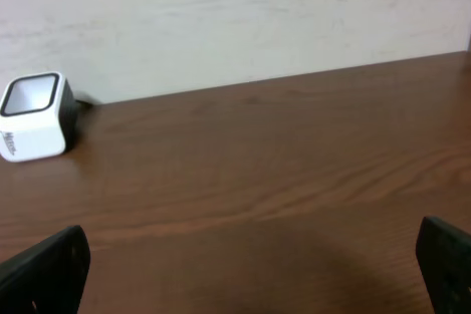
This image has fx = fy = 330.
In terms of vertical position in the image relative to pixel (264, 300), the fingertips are further up.
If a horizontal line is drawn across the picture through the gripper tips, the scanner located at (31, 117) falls above it.
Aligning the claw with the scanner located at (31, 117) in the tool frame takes 290mm to the left and 90mm down.
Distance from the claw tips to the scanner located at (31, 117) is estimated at 448mm.
